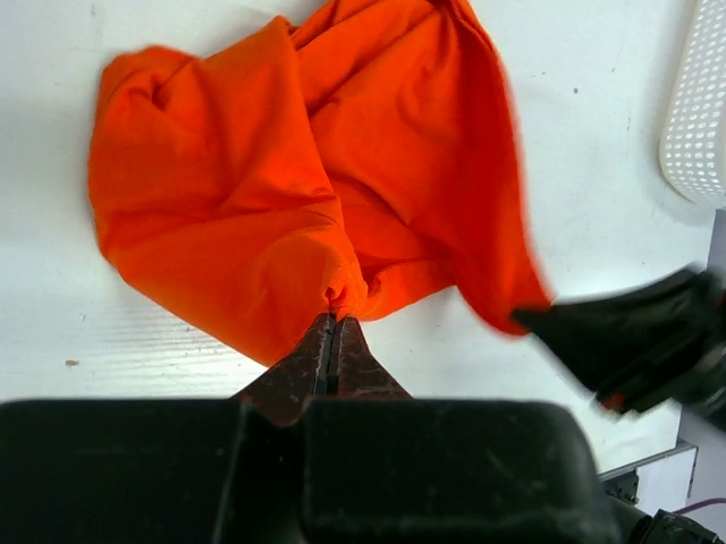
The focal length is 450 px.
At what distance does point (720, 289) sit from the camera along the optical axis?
267 mm

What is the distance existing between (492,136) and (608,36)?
0.965 feet

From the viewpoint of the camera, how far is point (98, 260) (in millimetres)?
274

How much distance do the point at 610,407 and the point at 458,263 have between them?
15.1 centimetres

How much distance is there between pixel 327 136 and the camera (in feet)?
1.025

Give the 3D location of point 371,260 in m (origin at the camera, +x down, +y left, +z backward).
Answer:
(-0.013, -0.014, -0.359)

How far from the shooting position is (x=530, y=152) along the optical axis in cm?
45.6

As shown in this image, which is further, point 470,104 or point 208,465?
point 470,104

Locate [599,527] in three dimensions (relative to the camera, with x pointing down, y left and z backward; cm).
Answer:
(1.7, -1.6, -3.0)

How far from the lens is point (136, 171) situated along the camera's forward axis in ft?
0.869

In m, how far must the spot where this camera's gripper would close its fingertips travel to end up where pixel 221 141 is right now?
0.182

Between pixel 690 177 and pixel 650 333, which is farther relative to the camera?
pixel 690 177

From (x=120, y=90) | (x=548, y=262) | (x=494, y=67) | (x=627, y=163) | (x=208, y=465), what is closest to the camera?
(x=208, y=465)

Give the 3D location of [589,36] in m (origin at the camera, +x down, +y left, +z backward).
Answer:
(-0.261, -0.255, -0.479)

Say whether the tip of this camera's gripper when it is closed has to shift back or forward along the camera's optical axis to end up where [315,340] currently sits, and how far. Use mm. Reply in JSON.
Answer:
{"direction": "back", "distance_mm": 31}

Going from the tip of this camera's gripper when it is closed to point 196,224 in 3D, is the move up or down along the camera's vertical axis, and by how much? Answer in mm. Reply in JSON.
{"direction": "up", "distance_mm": 48}

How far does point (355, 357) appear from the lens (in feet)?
0.343

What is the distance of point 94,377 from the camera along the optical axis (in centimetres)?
28.2

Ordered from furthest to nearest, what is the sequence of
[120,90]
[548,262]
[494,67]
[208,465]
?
[548,262], [494,67], [120,90], [208,465]

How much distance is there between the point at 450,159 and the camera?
354mm

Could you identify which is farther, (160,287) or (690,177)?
(690,177)

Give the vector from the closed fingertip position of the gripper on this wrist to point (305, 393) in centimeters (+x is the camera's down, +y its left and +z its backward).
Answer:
(0.5, 0.4, 6.6)

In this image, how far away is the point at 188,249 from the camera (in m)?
0.260

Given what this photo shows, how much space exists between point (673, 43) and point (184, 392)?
69.5 centimetres

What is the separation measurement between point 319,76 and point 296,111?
0.166 ft

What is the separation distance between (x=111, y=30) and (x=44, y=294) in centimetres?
16.2

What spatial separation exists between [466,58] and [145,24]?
0.227 m
